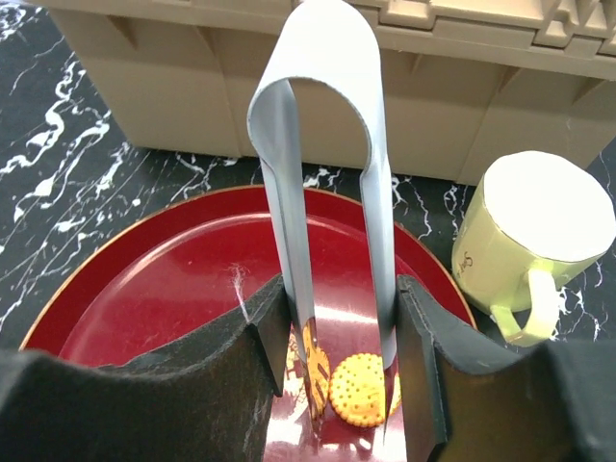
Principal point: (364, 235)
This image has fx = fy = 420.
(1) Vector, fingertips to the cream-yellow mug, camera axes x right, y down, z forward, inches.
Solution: (4.3, -0.8, 3.7)
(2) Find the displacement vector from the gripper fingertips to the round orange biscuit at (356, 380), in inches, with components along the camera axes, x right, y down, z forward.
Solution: (0.1, 3.2, 5.2)
